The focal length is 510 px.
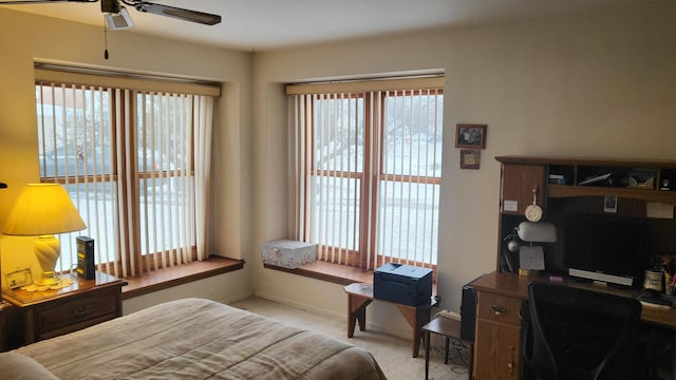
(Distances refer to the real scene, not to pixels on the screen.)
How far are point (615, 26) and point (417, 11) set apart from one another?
3.96ft

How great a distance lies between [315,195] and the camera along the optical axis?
499cm

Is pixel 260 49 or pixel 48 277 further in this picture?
pixel 260 49

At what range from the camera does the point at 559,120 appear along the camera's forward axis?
335 cm

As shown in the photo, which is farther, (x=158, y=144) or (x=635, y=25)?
(x=158, y=144)

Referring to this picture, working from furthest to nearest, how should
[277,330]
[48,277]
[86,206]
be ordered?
[86,206], [48,277], [277,330]

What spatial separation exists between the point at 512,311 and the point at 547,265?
633 mm

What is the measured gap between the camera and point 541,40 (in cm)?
337

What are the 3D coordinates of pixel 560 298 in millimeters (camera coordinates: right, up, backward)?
(1056, -514, -2418)

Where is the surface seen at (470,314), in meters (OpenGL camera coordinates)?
(0.87, -0.81, -3.34)

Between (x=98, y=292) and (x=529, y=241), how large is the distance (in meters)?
2.83

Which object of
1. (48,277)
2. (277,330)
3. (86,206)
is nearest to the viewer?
(277,330)

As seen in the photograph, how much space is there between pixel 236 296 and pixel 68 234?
5.48 ft

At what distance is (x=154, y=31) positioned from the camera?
12.9ft

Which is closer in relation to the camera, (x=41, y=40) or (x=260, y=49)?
(x=41, y=40)

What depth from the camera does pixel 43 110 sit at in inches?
146

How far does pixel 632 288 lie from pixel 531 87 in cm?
141

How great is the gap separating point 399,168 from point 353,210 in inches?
25.2

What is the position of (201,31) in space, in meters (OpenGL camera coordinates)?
(-1.05, 1.22, -3.90)

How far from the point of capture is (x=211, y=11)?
10.6 feet

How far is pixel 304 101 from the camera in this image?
493cm

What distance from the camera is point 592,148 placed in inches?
127

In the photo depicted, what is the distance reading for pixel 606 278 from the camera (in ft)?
9.94
